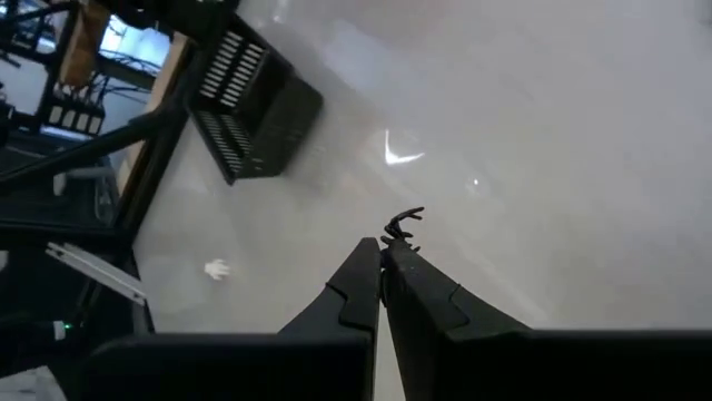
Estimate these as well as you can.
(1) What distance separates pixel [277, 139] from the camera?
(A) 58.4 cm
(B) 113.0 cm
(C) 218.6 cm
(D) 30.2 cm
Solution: (D) 30.2 cm
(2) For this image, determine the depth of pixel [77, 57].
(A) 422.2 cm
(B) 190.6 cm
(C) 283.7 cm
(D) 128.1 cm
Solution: (D) 128.1 cm
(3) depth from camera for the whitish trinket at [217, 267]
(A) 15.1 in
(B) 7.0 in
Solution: (A) 15.1 in
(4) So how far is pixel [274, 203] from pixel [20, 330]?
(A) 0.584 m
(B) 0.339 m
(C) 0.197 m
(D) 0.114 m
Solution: (A) 0.584 m
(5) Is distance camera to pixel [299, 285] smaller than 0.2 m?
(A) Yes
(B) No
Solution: (B) No
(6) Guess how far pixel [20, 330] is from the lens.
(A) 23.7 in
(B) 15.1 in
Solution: (A) 23.7 in
